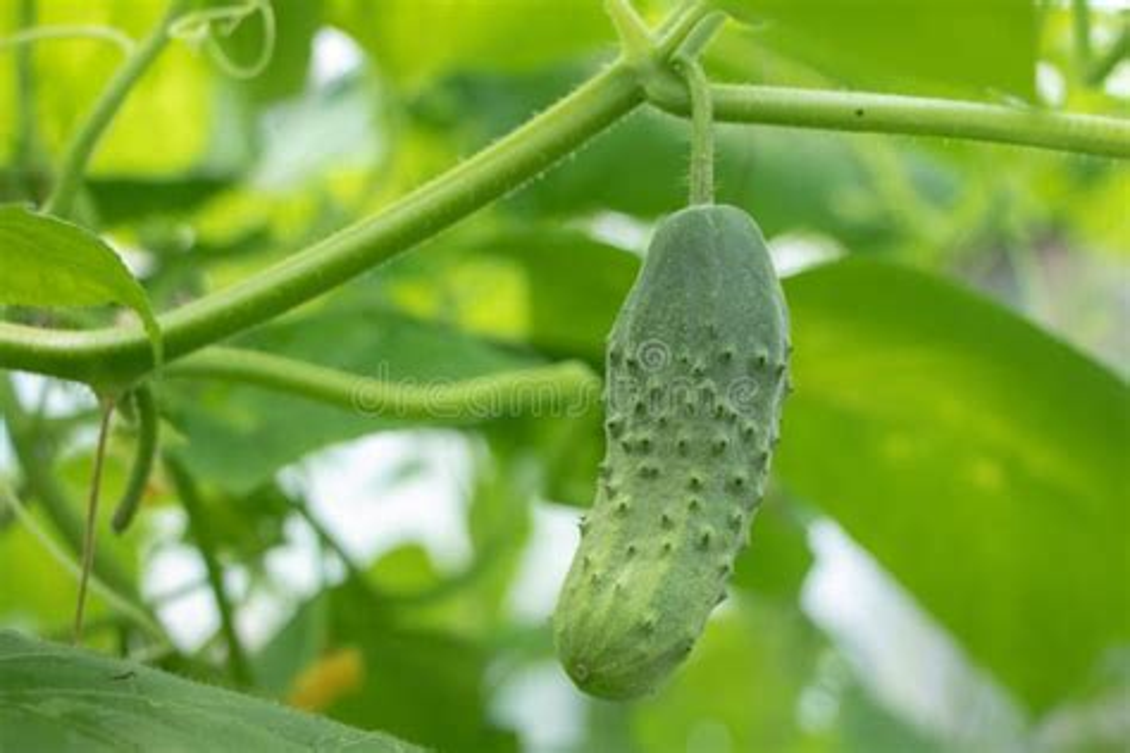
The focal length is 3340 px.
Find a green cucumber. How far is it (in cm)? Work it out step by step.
Position in the image: (678, 449)
Endpoints: (616, 697), (735, 210)
Apparent size = sqrt((735 - 616)^2 + (697 - 210)^2) = 501 px
Physical size ≈ 9.8 cm
Distance = focal length * physical size / apparent size = 3340 * 9.8 / 501 = 65.3 cm
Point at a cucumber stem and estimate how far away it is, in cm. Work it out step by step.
Position in the image: (699, 132)
Endpoints: (692, 58), (706, 203)
Apparent size = sqrt((706 - 692)^2 + (203 - 58)^2) = 146 px
Physical size ≈ 2.9 cm
Distance = focal length * physical size / apparent size = 3340 * 2.9 / 146 = 66.3 cm
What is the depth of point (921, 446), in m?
0.984
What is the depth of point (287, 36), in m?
0.889
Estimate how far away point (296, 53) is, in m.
0.902
